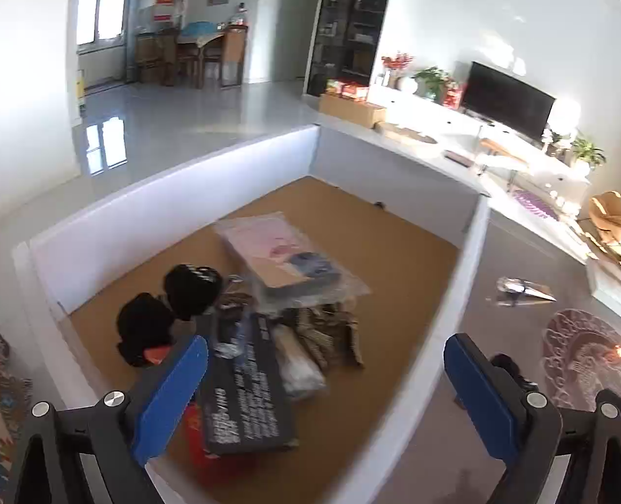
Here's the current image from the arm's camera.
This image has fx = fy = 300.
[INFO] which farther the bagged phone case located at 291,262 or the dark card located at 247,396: the bagged phone case
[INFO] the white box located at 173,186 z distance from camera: 29.5 cm
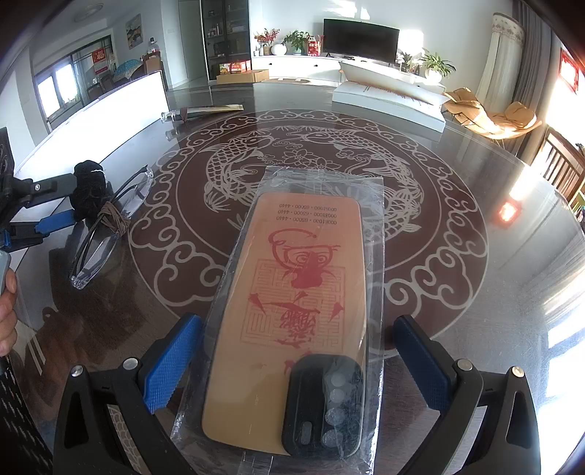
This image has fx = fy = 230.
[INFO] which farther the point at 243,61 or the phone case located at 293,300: the point at 243,61
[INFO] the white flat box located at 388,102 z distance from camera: 29.3 cm
